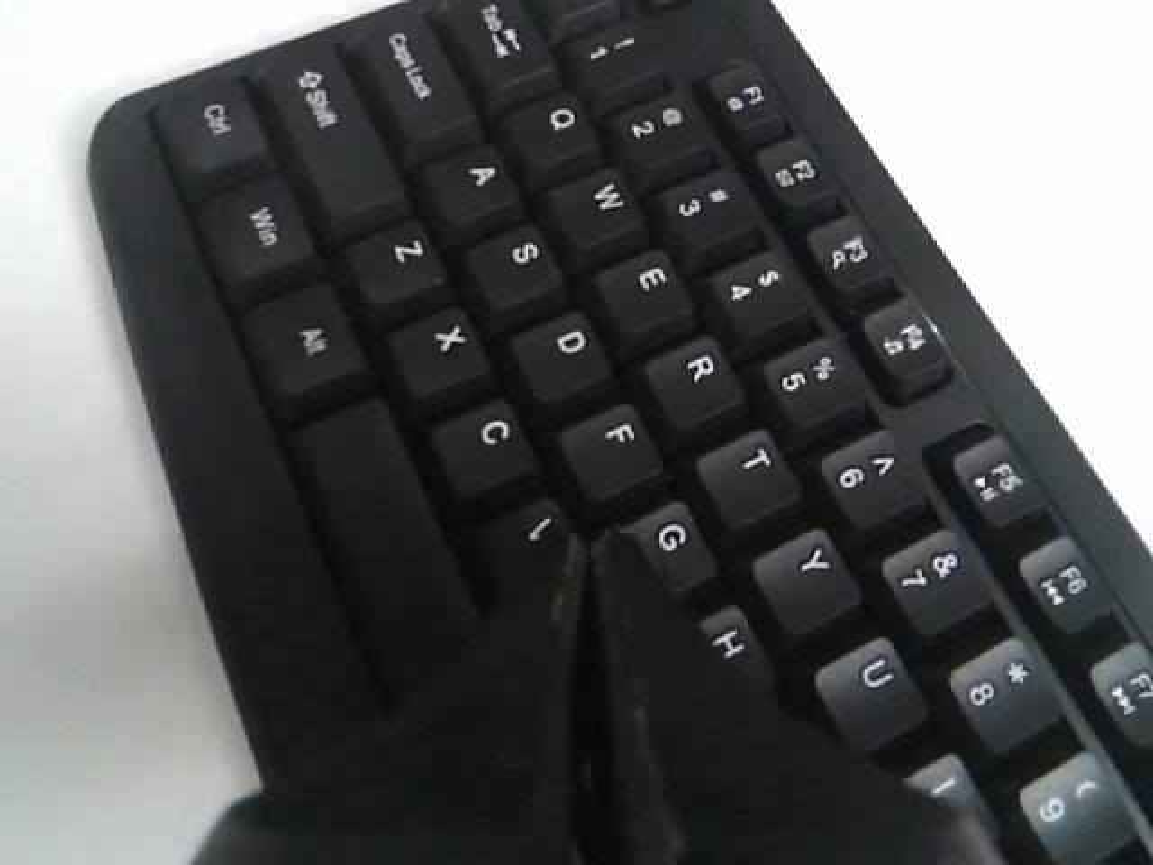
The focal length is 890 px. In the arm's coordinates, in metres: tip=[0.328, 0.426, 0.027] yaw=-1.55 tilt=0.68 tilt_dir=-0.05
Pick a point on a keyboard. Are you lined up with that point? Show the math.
Keyboard: at (539, 325)
Going straight down, the gripper lands at: (574, 650)
Error right in the image: about -0.007 m
Error up in the image: about 0.055 m
Image right, in the arm's axes = (cos(yaw), sin(yaw)) = (cos(-1.55), sin(-1.55)) = (0.021, -1.000)
Image up, in the arm's axes = (-sin(yaw), cos(yaw)) = (1.000, 0.021)
Move = error right * image right + error up * image up = -0.007 * (0.021, -1.000) + 0.055 * (1.000, 0.021) = (0.055, 0.008) m
New position = tip + move = (0.328, 0.426) + (0.055, 0.008) = (0.383, 0.434) m
Distance to move = sqrt(0.055^2 + 0.008^2) = 0.056 m
Lined up (within 0.02 m)? 0.056 >= 0.02, so no
